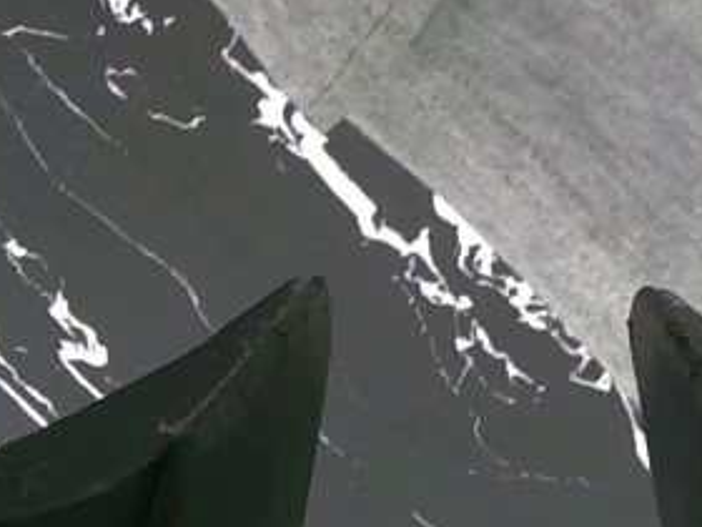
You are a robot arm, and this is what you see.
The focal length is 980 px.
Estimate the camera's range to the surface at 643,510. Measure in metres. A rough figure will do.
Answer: 0.20m
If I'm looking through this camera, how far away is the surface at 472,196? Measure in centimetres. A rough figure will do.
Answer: 17cm
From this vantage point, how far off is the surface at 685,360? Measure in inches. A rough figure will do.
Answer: 4in
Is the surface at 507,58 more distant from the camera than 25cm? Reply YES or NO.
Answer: NO
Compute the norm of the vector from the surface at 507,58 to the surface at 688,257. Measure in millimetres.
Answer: 45mm
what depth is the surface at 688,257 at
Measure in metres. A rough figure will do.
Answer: 0.16m
